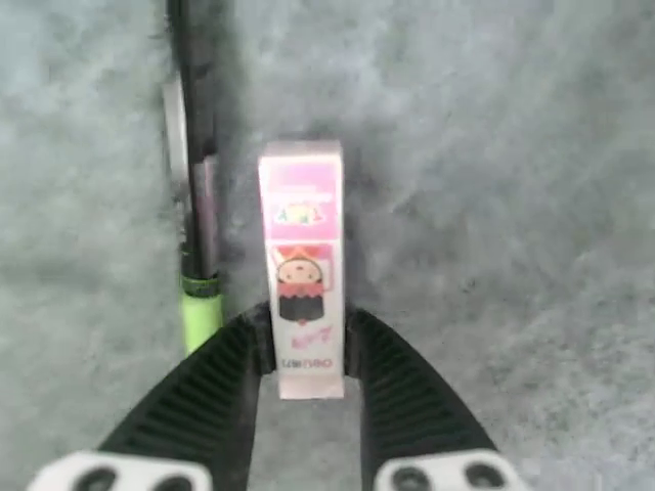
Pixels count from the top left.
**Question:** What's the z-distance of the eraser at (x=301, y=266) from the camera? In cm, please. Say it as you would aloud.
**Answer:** Ten centimetres.

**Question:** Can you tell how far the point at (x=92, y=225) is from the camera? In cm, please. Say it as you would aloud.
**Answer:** Eleven centimetres.

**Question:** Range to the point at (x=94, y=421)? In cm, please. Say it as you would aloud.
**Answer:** Fourteen centimetres.

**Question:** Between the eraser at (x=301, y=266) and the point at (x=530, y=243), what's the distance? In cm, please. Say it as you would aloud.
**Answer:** Six centimetres.

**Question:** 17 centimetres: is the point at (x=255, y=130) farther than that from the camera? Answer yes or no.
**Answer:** No.

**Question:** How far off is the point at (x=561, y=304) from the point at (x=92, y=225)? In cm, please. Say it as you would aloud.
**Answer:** Twelve centimetres.

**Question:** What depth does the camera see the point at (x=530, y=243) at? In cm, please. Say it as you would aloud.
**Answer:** Eleven centimetres.

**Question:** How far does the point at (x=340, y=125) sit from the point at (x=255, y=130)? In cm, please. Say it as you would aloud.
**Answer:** Two centimetres.

